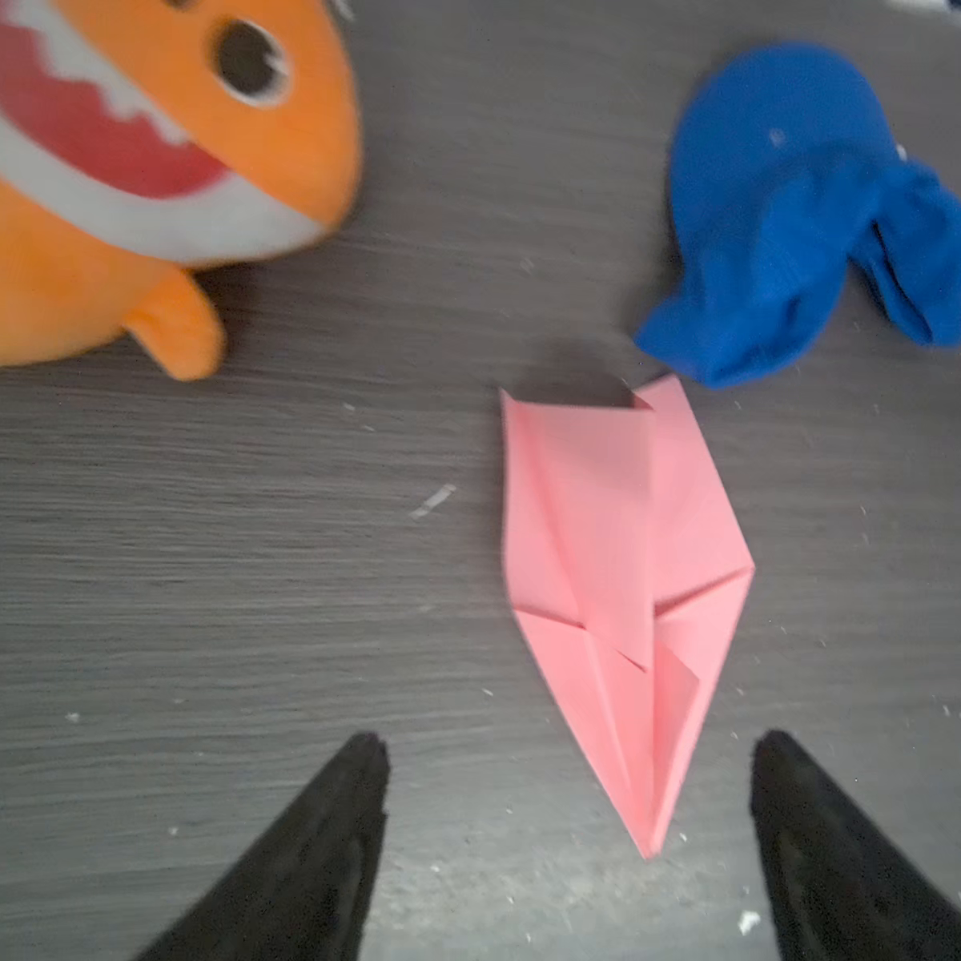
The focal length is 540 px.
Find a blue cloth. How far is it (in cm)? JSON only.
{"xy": [799, 217], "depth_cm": 24.9}
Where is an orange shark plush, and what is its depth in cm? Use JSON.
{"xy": [66, 182], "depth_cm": 17.5}
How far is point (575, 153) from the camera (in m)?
0.297
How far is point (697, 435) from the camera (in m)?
0.285
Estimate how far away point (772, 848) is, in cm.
8.6
